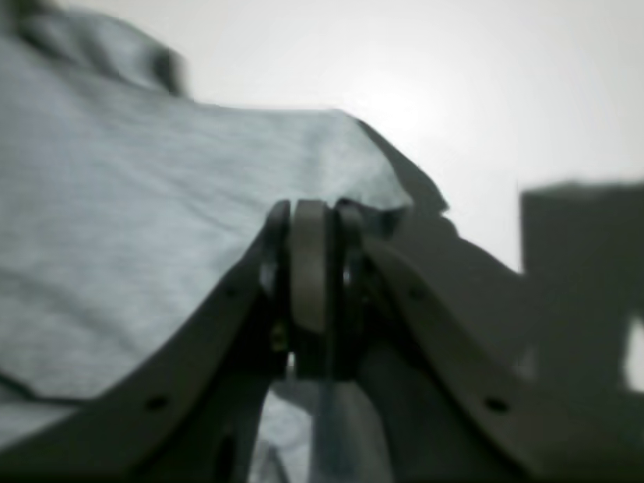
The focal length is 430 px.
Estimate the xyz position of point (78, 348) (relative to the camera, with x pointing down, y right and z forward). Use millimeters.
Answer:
(50, -114, 197)

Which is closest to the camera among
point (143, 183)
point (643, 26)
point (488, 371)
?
point (488, 371)

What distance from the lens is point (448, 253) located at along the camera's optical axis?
0.17 m

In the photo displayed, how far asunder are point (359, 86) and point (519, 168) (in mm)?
69

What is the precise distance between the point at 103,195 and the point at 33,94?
6.4 centimetres

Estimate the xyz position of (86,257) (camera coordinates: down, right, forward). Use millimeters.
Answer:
(7, -110, 198)

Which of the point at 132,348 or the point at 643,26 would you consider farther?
the point at 132,348

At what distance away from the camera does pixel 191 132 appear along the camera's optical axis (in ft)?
0.59

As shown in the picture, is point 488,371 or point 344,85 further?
point 344,85

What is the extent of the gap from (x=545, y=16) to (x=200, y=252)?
0.507 feet

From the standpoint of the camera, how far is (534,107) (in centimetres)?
15.0

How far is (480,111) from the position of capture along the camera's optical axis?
157 mm

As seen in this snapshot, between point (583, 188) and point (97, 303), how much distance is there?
20.6cm

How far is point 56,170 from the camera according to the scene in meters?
0.20

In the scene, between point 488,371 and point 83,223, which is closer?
point 488,371

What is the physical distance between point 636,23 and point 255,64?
5.46 inches

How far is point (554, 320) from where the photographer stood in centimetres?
15.8

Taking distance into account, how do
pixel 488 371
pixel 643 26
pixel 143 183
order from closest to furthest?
pixel 488 371
pixel 643 26
pixel 143 183

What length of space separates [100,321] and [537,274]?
0.19 meters

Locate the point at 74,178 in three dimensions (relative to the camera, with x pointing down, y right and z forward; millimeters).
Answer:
(-29, -115, 197)

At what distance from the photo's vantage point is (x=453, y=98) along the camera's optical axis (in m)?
0.16

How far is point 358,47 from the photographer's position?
0.560 feet

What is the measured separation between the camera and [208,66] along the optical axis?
19.4 cm
